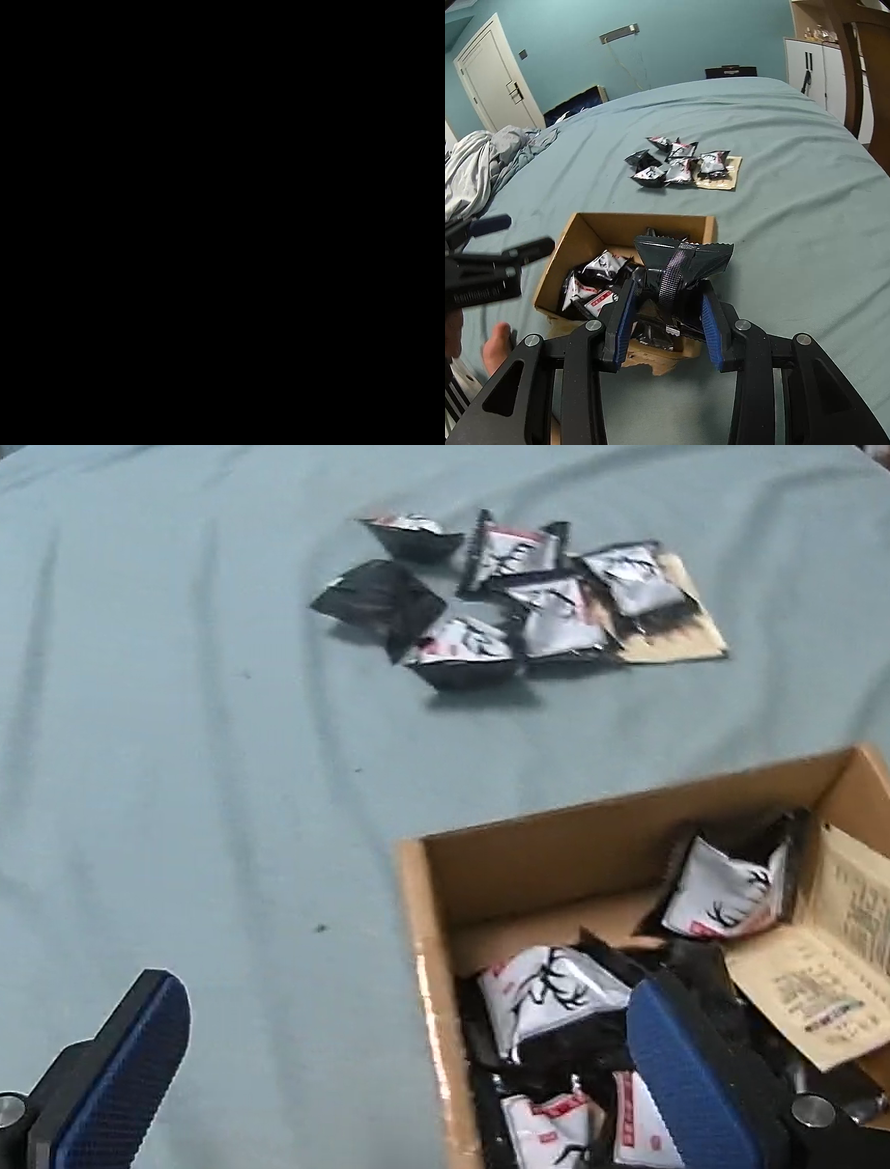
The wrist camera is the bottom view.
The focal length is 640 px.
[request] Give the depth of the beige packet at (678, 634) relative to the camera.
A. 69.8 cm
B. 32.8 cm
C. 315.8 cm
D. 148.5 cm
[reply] B
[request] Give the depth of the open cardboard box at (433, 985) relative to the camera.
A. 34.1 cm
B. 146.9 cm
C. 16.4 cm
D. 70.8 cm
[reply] C
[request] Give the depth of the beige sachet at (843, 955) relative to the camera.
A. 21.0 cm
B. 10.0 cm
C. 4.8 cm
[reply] A
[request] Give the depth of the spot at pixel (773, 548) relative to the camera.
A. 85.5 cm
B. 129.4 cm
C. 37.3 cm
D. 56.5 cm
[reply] C
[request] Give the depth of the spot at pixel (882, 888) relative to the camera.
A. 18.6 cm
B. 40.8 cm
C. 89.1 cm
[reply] A
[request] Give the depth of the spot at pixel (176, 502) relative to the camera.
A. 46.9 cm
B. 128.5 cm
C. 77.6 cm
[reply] A
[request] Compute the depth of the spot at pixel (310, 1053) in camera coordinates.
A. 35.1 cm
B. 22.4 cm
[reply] B
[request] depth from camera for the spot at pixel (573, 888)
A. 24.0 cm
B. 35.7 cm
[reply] A
